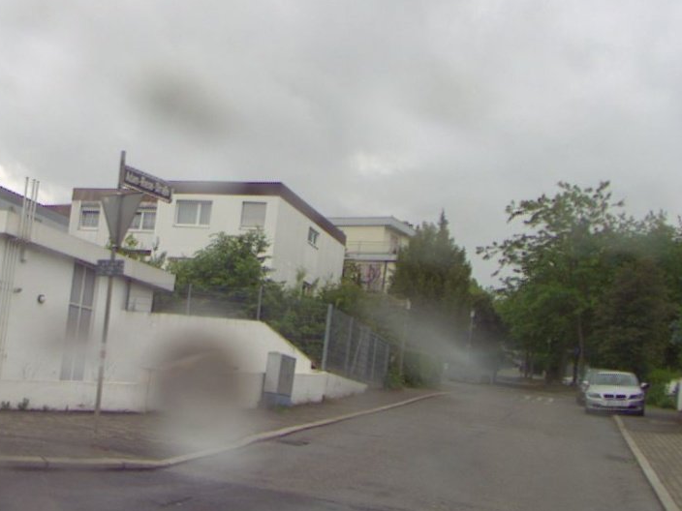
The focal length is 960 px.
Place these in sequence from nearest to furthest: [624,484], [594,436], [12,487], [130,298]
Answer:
[12,487] < [624,484] < [594,436] < [130,298]

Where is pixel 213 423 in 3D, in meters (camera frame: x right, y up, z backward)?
(-2.12, -2.72, -16.07)

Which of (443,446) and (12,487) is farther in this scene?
(443,446)

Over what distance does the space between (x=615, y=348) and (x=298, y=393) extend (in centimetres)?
3277

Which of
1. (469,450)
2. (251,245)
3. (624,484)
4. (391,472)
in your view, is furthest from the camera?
(251,245)

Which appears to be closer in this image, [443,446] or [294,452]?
[294,452]

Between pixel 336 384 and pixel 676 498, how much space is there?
12569 millimetres

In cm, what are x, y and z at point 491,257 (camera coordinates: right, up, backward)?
(945, -28, -6719)

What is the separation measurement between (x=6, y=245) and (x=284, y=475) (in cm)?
1269

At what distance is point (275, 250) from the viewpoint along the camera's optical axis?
146ft

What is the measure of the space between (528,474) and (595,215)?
49626mm

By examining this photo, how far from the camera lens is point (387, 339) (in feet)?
110

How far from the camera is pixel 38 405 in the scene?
1488cm

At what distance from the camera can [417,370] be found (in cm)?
3901

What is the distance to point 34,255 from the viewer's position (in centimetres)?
2290

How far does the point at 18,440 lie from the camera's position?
10905 mm

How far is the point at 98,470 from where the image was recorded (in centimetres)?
1009

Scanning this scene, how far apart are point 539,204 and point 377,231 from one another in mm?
18293

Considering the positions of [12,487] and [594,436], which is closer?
[12,487]

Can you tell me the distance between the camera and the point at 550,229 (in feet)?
204

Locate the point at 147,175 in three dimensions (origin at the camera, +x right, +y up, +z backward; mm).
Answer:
(-2502, 1022, -12388)

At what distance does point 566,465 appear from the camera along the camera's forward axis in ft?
55.3

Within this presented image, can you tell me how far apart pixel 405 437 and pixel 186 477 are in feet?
25.9
